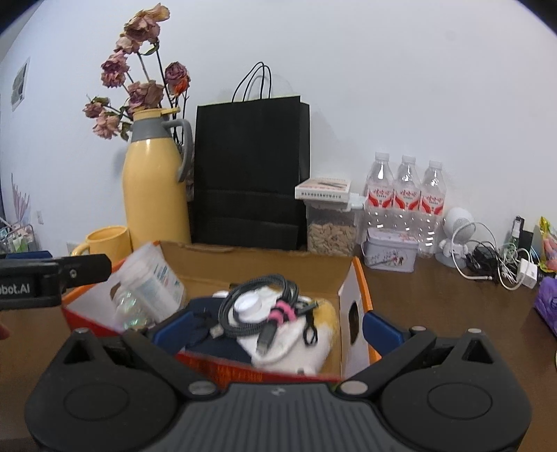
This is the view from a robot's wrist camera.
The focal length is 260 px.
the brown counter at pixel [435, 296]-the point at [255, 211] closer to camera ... The brown counter at pixel [435, 296]
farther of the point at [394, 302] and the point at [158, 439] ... The point at [394, 302]
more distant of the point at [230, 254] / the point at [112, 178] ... The point at [112, 178]
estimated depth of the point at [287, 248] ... 0.552 metres
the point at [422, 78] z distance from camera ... 0.432 metres
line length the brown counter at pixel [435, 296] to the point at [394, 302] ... 0.094 metres
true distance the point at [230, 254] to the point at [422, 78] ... 0.576 metres
